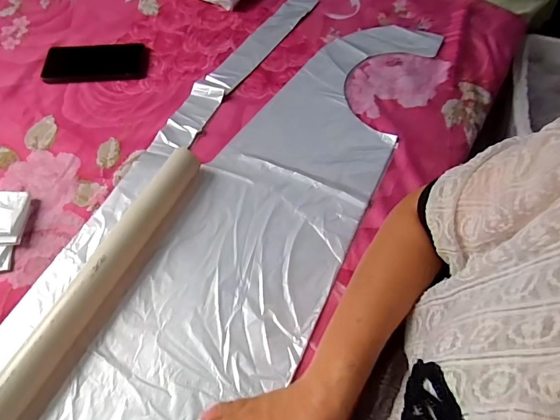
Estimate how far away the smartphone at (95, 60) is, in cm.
64.0
